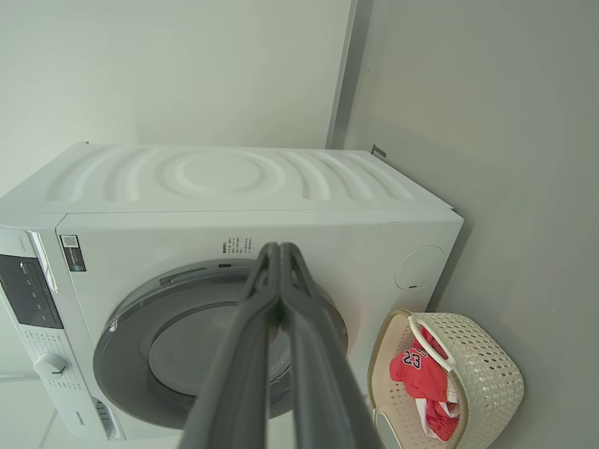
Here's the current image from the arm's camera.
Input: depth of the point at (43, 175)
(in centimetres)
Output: approx. 51.9 cm
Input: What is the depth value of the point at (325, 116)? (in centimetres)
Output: approx. 107.2 cm
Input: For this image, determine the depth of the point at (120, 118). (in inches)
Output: approx. 35.0 in
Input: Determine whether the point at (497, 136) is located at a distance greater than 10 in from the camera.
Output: yep
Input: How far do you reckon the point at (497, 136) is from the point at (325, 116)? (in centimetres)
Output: approx. 59.3 cm
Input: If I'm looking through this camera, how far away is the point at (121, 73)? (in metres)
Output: approx. 0.836 m
